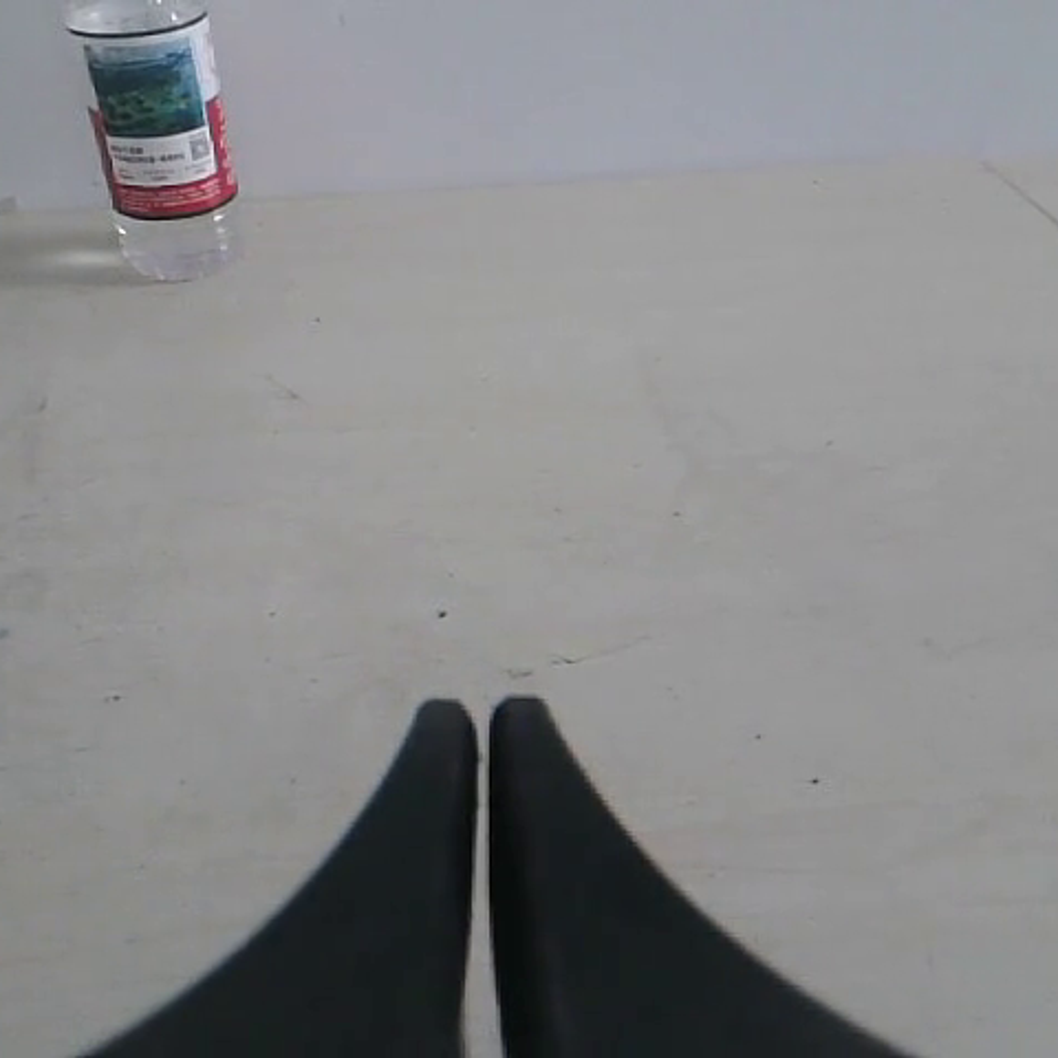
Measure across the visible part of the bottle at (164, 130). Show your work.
Actual size ~ 6.2 cm
Edges: (100, 146), (222, 116)
Size in the image = sqrt((222 - 100)**2 + (146 - 116)**2) = 126 px
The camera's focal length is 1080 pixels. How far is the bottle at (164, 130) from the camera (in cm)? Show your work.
Distance from the camera = focal length * actual size / size in the image = 1080 * 6.2 / 126 = 53.1 cm
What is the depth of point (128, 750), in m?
0.330
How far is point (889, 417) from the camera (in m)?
0.465
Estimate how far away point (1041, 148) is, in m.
0.693
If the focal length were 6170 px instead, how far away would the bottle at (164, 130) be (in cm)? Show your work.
Distance from the camera = focal length * actual size / size in the image = 6170 * 6.2 / 126 = 303.6 cm
